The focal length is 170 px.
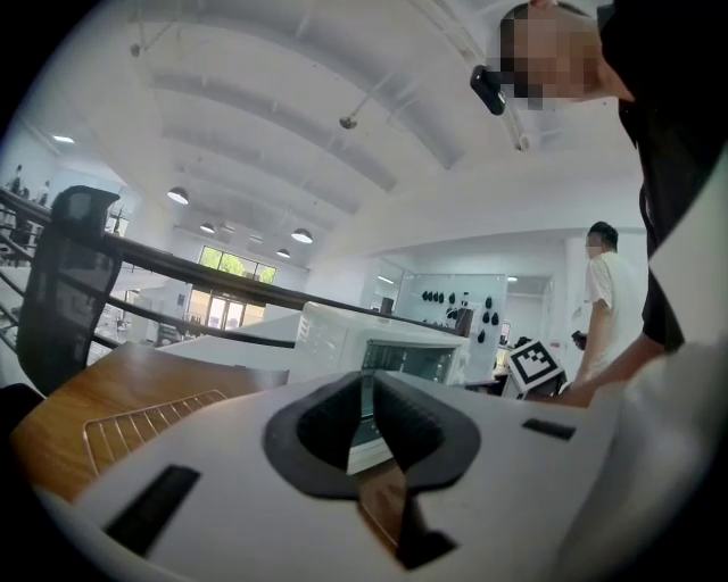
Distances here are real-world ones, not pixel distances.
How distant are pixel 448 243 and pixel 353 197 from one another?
2.875 meters

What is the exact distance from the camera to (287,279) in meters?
6.040

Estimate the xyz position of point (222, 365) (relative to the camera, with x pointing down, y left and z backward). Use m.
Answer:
(0.239, 0.444, -0.417)

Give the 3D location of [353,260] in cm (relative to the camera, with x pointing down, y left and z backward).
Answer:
(-74.1, 31.3, -445.8)

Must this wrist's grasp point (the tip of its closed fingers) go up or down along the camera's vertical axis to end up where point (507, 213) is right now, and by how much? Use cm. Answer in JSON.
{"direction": "up", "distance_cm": 92.6}

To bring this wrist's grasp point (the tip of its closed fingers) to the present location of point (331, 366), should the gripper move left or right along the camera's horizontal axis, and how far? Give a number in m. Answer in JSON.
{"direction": "left", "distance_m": 0.060}

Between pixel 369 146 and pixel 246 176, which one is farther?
pixel 246 176

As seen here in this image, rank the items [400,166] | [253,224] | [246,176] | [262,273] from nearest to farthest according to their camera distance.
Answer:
[400,166] < [246,176] < [253,224] < [262,273]

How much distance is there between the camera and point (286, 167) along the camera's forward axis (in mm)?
3266

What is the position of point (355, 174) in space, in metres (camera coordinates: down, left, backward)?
(-2.472, 0.207, -3.294)

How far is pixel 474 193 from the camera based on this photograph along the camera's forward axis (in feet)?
6.325

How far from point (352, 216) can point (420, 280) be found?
2681 millimetres

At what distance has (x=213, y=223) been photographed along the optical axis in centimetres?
441.2

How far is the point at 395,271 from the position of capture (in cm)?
468.6

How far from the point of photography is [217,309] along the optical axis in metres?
5.354

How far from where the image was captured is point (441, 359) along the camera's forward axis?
17.46 inches

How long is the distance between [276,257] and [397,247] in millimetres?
4877

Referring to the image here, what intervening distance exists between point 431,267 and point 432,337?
171.98 inches

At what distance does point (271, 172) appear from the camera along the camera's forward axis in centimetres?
338.4

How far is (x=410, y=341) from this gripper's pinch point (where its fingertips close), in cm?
19.5

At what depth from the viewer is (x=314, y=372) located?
11.59 inches

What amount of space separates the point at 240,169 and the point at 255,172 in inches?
16.52

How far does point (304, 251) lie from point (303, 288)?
1.363 m

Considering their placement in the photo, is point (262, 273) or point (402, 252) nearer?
point (402, 252)

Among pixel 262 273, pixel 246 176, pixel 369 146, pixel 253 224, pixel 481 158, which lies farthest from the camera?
pixel 262 273

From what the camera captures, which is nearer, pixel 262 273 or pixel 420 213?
pixel 420 213

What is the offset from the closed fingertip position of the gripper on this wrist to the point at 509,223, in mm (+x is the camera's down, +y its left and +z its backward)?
(-789, -1600, -1409)
